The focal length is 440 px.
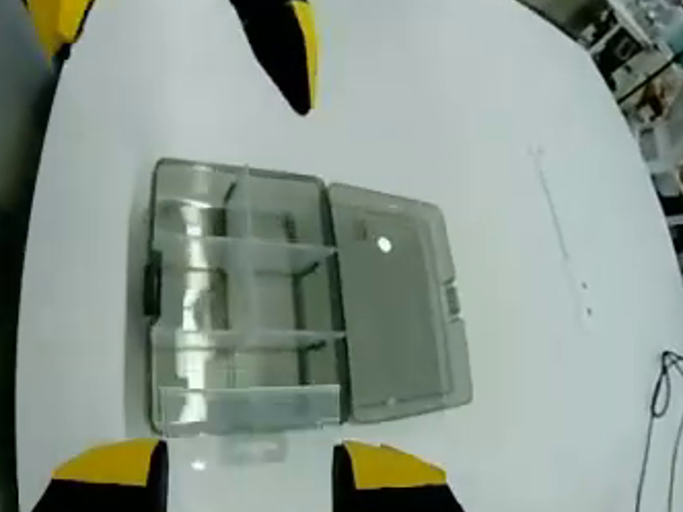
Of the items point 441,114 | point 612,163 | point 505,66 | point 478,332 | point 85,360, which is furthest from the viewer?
point 612,163

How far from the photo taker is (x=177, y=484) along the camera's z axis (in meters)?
0.22

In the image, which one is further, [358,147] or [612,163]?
[612,163]

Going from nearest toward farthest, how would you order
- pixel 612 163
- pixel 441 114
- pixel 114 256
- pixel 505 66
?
pixel 114 256, pixel 441 114, pixel 505 66, pixel 612 163

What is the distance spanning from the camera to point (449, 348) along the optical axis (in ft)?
1.07

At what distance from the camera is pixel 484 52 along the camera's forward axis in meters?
0.61

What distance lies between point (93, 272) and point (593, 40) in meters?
4.40

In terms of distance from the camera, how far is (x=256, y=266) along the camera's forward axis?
29.1 cm

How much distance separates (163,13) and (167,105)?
12.1cm

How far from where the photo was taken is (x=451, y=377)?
0.32m

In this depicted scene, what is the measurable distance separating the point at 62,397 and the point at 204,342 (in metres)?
0.10

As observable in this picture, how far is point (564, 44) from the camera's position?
91.3 cm

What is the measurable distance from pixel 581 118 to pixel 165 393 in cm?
85.0

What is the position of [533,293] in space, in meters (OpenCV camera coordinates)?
(0.214, 0.040, 0.447)

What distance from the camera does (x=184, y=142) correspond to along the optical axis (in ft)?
0.99

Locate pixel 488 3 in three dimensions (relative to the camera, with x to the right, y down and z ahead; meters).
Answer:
(0.323, -0.497, 0.741)

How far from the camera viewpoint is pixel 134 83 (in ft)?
0.98

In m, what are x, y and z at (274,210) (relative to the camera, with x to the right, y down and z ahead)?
(-0.047, -0.032, 0.306)

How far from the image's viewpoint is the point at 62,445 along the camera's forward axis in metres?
0.20

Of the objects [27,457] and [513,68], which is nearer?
[27,457]

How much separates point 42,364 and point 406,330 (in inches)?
9.67

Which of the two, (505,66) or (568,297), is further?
(505,66)

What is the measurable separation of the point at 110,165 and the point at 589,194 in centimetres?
66.5
